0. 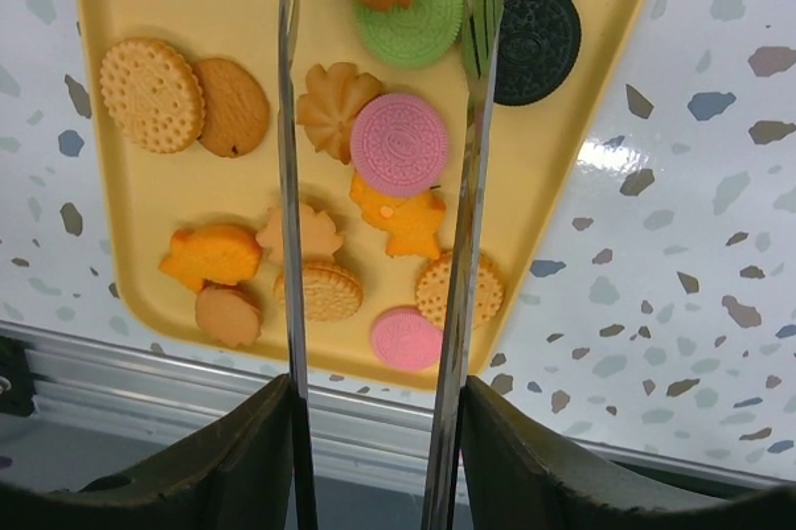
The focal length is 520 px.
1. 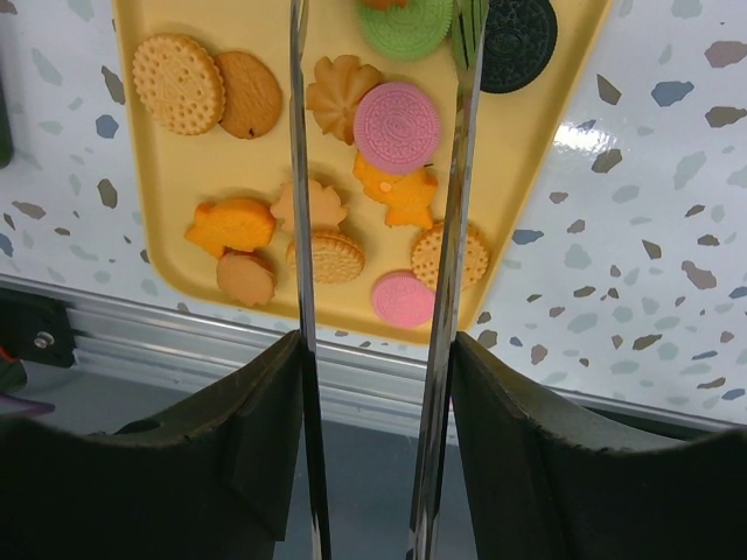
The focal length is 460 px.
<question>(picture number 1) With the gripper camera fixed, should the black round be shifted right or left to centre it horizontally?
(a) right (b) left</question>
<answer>(b) left</answer>
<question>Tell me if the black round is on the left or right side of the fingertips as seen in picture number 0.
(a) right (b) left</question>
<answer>(a) right</answer>
